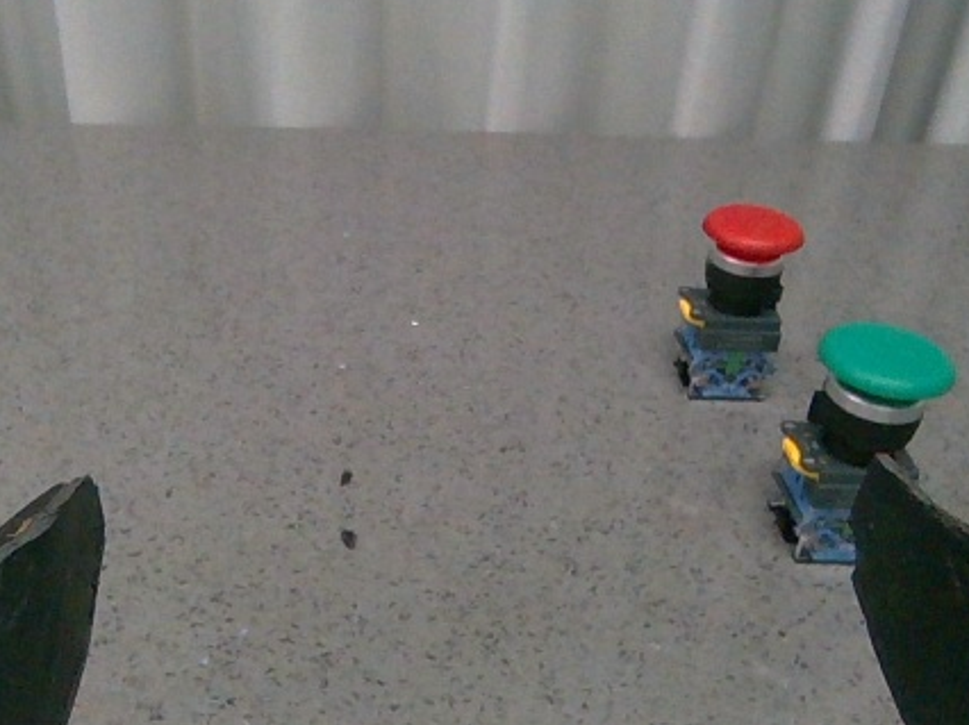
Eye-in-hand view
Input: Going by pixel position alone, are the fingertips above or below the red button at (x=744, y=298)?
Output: below
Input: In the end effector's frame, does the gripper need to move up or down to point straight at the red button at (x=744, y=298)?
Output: down
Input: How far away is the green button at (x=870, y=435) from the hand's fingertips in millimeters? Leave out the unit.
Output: 224
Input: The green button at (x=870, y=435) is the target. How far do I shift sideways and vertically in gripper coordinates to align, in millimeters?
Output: 141 right, 102 down
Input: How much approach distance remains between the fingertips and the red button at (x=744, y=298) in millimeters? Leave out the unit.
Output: 238
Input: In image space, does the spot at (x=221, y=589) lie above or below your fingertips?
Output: below
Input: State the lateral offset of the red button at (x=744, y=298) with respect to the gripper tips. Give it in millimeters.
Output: 138 right
